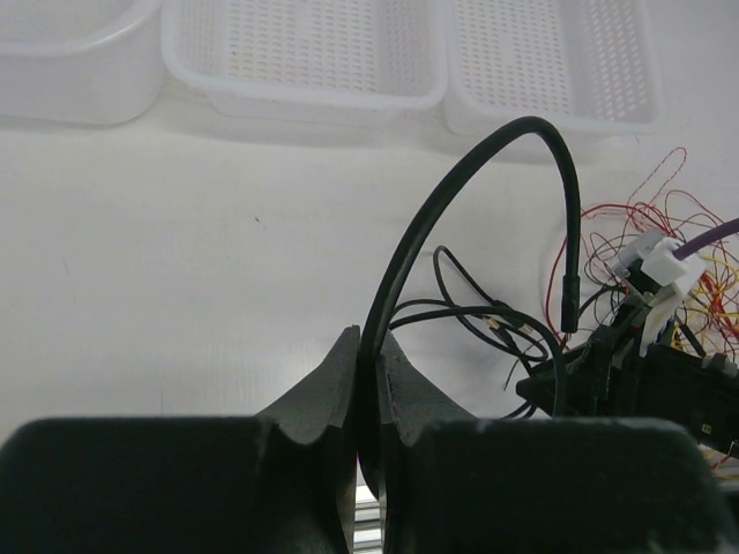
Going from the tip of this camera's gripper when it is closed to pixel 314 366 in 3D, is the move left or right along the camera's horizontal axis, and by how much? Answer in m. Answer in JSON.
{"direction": "left", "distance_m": 0.043}

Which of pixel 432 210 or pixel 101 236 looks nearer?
pixel 432 210

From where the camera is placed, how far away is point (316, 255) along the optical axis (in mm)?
491

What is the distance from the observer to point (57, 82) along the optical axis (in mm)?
377

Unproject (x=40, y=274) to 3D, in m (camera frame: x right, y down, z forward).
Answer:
(-0.300, -0.016, 0.434)

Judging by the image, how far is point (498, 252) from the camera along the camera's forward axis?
536 millimetres

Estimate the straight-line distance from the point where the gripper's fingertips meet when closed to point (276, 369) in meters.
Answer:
0.324

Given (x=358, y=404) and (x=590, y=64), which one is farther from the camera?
(x=590, y=64)

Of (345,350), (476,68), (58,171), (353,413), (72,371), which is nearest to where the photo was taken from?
(353,413)

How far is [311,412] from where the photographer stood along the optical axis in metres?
0.080

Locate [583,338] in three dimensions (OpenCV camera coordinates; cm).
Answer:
(26.9, 5.8, 53.1)

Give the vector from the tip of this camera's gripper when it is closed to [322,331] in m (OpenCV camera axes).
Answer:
(-0.035, 0.027, 0.324)

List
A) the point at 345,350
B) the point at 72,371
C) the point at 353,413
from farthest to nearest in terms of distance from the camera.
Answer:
the point at 72,371
the point at 345,350
the point at 353,413

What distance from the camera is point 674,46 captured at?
68.6 centimetres

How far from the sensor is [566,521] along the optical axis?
2.9cm

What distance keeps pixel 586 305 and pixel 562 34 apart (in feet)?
1.300

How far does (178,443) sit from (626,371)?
13.21 inches

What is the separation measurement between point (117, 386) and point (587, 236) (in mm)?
559

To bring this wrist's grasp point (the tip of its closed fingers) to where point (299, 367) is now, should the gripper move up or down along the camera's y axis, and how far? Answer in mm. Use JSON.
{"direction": "down", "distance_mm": 62}

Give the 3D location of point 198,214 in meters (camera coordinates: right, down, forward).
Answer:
(-0.167, -0.079, 0.475)

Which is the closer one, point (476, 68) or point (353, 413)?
point (353, 413)

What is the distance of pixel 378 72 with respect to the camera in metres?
0.551

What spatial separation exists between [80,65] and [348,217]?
27.3 cm

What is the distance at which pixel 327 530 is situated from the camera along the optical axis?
6.9 centimetres

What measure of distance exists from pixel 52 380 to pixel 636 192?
71.7 cm

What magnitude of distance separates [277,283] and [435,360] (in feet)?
0.618

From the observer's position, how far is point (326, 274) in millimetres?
488
